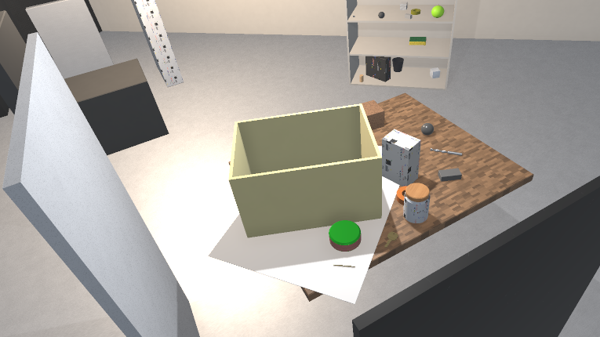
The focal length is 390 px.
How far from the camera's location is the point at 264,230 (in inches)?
43.20

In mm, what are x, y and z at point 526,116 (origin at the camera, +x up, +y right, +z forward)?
(324, 1407, 2381)

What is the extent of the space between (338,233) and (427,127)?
1.801 feet

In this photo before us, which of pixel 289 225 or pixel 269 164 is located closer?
pixel 289 225

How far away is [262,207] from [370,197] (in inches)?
11.33

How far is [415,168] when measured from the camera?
1.160m

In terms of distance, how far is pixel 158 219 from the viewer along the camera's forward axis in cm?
211.0

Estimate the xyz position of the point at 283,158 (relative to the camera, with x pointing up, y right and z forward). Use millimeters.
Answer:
(31, -52, 1260)

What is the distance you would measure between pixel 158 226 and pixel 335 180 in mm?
1376

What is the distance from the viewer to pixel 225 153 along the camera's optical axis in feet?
8.151

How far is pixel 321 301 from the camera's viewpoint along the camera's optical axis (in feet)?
5.320

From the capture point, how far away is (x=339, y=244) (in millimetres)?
1012

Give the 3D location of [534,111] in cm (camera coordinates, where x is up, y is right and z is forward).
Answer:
(35.7, 147.4, 240.8)

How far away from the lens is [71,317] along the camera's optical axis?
5.664 feet

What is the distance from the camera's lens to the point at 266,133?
1193 mm

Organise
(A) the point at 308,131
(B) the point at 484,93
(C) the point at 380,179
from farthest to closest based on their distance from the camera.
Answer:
(B) the point at 484,93
(A) the point at 308,131
(C) the point at 380,179

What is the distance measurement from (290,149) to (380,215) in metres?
0.351

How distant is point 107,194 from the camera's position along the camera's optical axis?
97.5 cm

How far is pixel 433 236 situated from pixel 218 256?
1101 mm

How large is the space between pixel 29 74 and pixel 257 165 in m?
0.655

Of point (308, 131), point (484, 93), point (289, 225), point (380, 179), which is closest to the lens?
point (380, 179)

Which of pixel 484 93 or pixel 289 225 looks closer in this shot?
pixel 289 225
